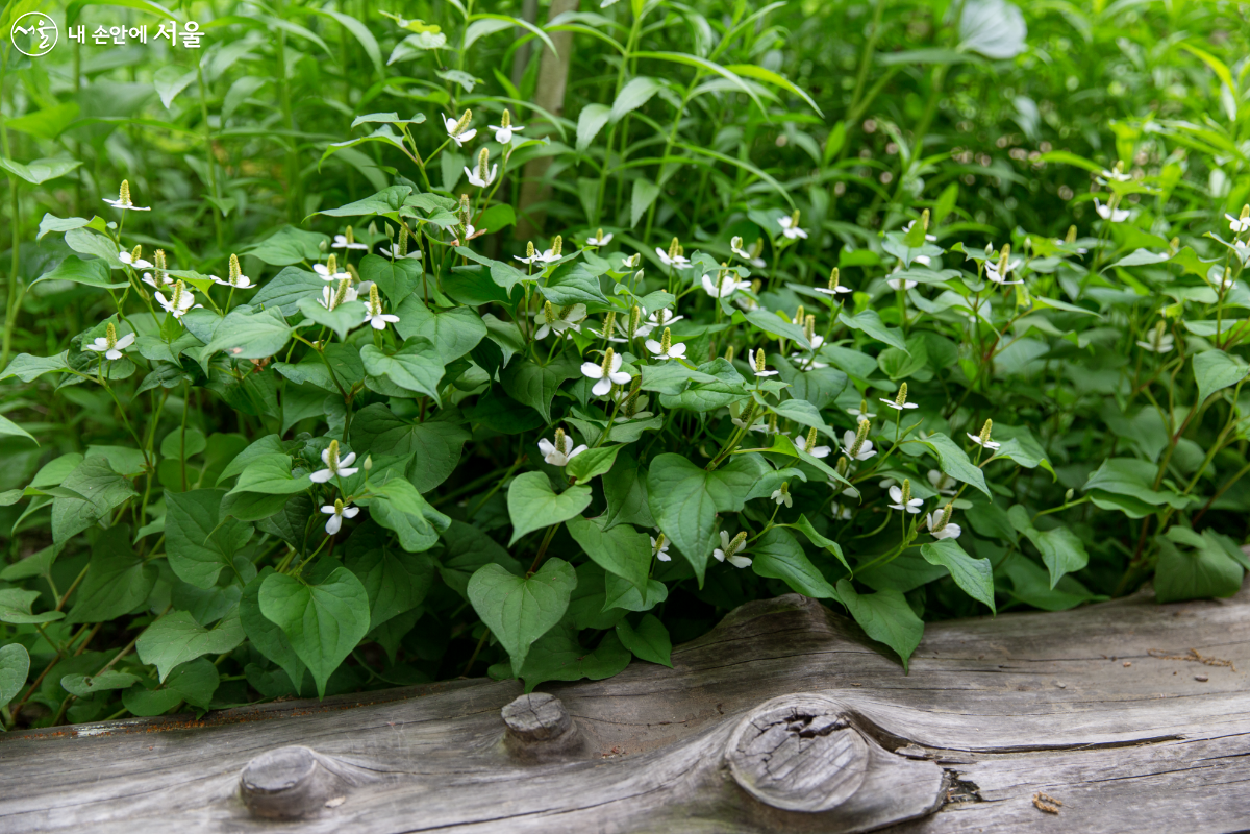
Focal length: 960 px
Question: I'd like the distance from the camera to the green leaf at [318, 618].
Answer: Approximately 519 mm.

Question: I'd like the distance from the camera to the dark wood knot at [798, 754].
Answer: Approximately 540 mm.

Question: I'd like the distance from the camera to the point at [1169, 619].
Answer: Approximately 744 mm.

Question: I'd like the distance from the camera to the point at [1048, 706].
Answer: Approximately 645 mm.

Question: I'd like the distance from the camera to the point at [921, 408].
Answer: Approximately 741 mm.

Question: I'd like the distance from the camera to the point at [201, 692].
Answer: Approximately 596 mm.

